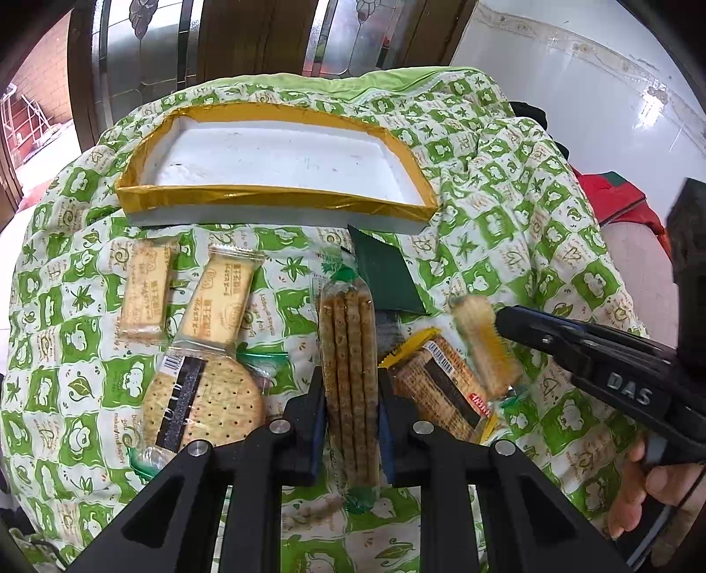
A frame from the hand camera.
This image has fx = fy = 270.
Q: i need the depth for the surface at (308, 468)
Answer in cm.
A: 6.5 cm
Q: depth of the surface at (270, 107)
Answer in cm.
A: 26.7 cm
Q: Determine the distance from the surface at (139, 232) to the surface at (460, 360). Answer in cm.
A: 29.6 cm
